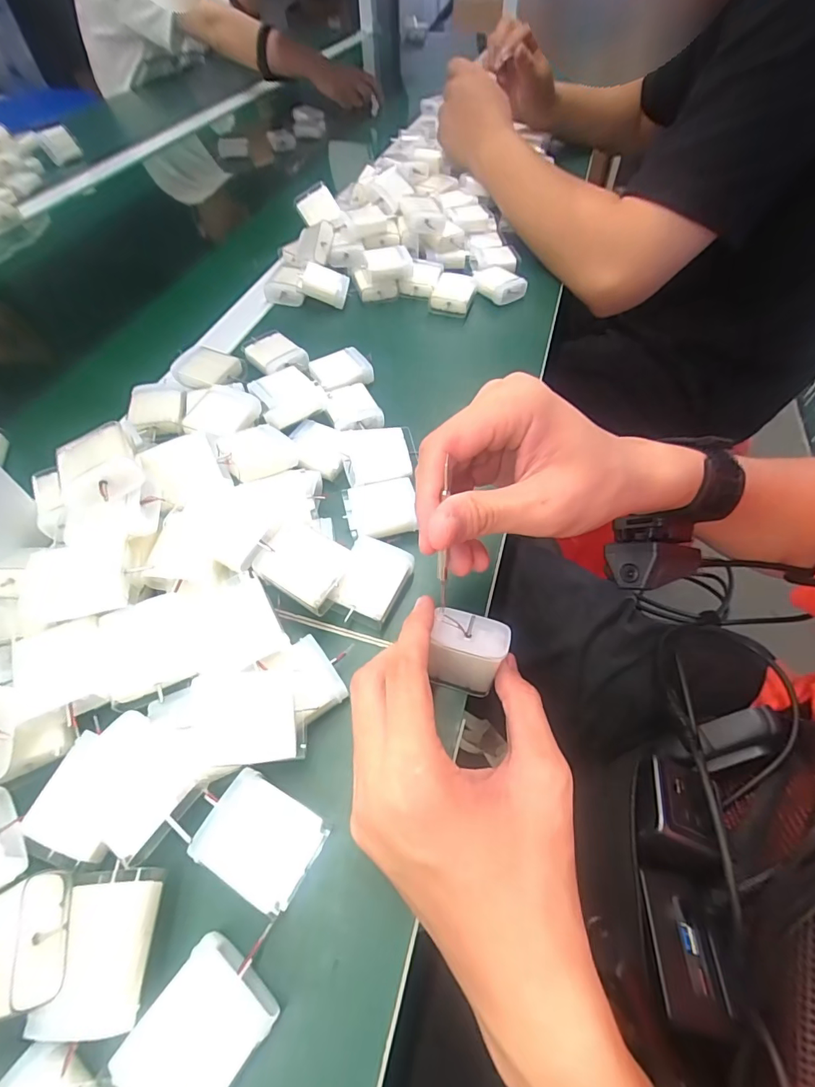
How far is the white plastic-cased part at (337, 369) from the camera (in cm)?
40.7
